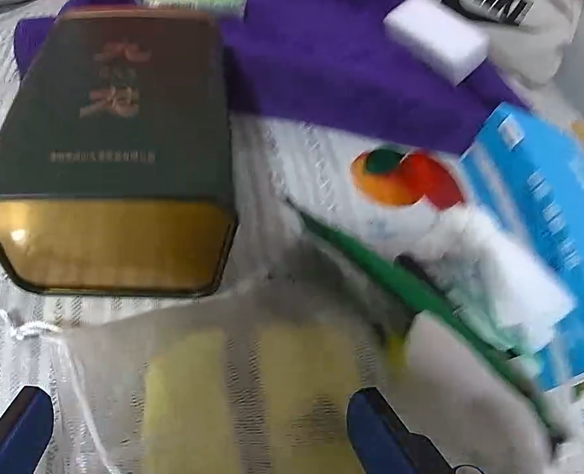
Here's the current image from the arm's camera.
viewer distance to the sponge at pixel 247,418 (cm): 11.3
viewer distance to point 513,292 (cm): 17.8
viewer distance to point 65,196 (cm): 9.5
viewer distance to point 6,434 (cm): 6.7
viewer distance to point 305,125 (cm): 23.2
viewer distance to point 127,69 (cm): 12.7
